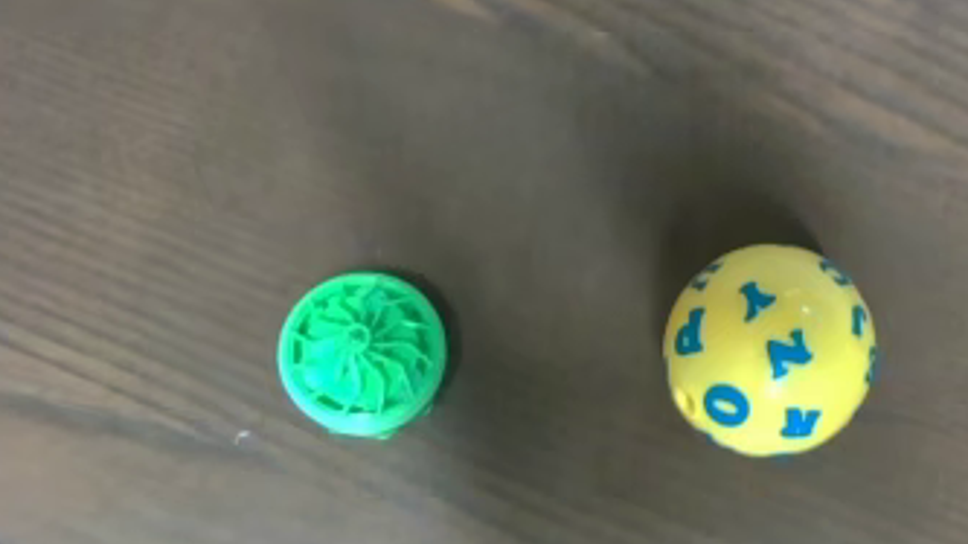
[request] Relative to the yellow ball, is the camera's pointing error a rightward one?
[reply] No
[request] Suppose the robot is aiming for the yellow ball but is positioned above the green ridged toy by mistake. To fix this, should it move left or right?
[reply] Right
